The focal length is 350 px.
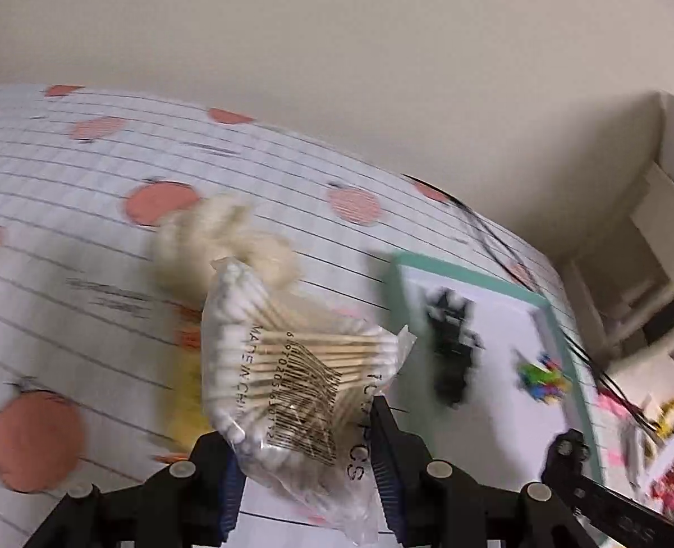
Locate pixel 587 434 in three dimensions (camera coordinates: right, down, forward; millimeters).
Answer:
(269, 154, 261)

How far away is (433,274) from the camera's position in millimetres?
319

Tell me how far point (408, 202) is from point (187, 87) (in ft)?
1.158

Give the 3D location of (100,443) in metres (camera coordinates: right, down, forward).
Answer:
(-0.128, 0.089, 0.138)

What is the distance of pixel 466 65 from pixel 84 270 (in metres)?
0.496

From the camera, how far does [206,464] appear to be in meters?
0.074

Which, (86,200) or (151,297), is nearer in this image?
(151,297)

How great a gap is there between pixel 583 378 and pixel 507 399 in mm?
193

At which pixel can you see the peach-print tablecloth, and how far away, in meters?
(26, 268), 0.178 meters

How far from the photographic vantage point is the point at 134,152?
0.992 feet

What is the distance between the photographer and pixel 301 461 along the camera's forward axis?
9.3 cm

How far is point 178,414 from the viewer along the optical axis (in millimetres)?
148

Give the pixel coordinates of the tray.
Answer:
[476,281]

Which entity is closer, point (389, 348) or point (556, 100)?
point (389, 348)

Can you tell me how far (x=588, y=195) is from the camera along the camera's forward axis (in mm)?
488

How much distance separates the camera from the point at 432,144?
1.575 ft

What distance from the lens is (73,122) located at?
0.306 m

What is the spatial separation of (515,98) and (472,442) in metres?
0.455

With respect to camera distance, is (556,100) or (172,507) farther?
(556,100)
